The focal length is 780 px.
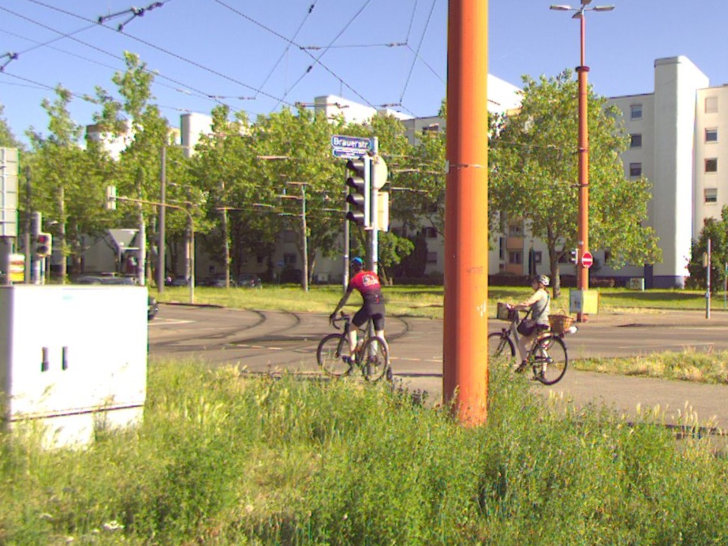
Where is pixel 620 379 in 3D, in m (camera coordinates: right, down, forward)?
(3.79, 1.53, 11.05)

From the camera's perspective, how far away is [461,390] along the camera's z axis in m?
7.54

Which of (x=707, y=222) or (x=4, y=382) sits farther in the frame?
(x=707, y=222)

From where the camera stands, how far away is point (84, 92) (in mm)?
47464

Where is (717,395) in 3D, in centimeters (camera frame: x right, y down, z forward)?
(451, 152, 935)

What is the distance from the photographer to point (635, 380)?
1100cm

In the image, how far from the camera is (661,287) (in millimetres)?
59667

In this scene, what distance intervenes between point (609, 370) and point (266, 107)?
185 ft

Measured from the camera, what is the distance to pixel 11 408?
7.09 m

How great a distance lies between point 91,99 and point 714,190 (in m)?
51.7

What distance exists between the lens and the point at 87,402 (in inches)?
297

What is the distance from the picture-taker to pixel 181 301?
41.1m

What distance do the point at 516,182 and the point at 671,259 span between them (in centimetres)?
2310

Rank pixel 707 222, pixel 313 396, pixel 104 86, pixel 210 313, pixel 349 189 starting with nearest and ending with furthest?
pixel 313 396
pixel 349 189
pixel 210 313
pixel 104 86
pixel 707 222

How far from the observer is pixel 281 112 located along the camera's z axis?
64980mm

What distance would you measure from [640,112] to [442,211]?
7154 cm

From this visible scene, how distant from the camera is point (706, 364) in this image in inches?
473

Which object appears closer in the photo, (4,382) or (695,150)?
(4,382)

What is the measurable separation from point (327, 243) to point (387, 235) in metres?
6.64

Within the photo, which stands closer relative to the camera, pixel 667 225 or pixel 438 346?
pixel 438 346

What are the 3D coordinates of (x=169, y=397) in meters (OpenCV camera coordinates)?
(-2.12, 1.35, 9.35)

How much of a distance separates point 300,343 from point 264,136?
4762cm

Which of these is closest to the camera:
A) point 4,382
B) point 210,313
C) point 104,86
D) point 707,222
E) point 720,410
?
point 4,382
